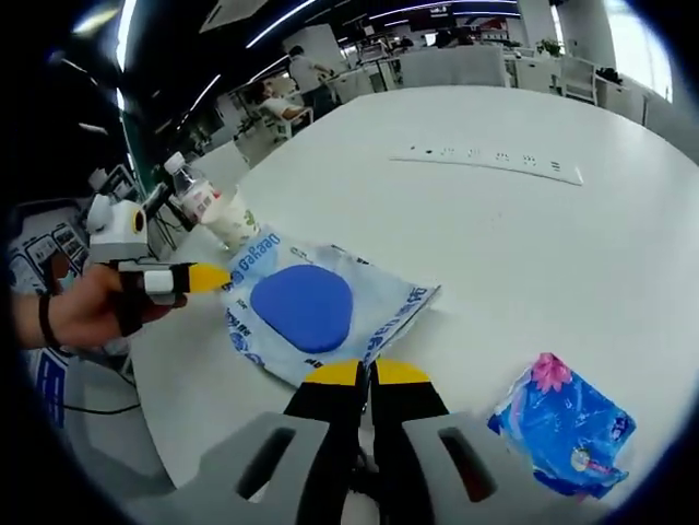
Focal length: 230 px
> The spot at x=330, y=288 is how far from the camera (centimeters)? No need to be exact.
about 18 cm
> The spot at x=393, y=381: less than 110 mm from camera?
yes
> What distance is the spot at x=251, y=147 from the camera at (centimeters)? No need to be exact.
about 394 cm
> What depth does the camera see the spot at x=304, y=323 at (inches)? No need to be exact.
about 6 in
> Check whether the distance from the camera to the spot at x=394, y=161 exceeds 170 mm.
yes
